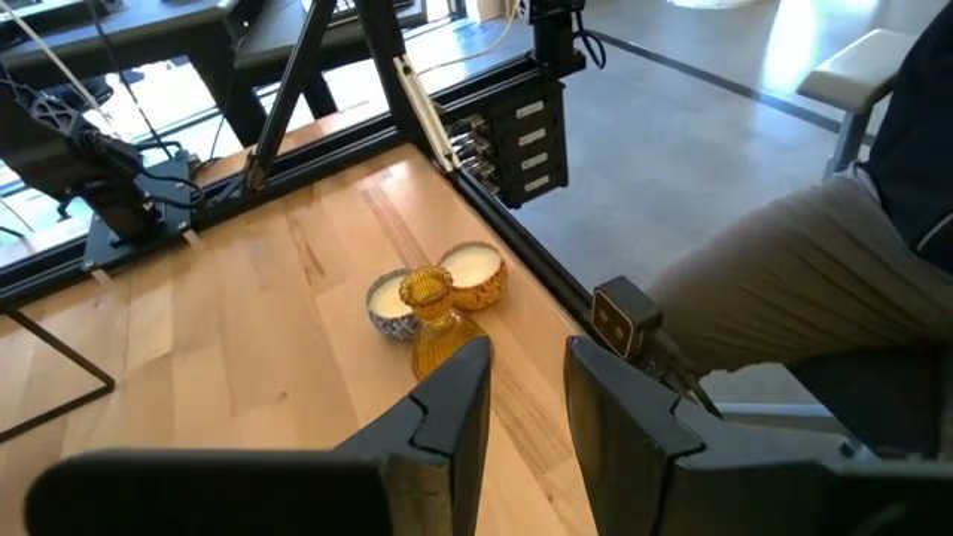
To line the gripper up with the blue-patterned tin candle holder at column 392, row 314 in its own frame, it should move 3 inches left and 5 inches down.
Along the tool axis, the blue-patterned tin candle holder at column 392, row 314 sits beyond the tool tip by 11 inches.
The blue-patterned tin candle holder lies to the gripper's left.
